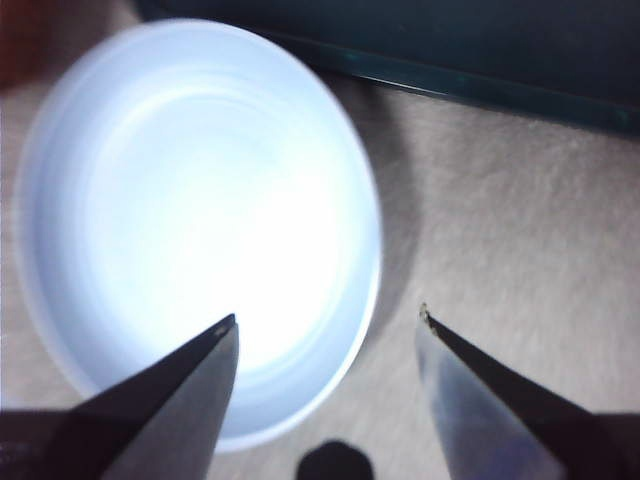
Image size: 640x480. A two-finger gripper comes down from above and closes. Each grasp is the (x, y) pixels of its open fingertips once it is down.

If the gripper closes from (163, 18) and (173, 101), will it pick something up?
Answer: Yes

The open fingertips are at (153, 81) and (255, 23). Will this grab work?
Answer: No

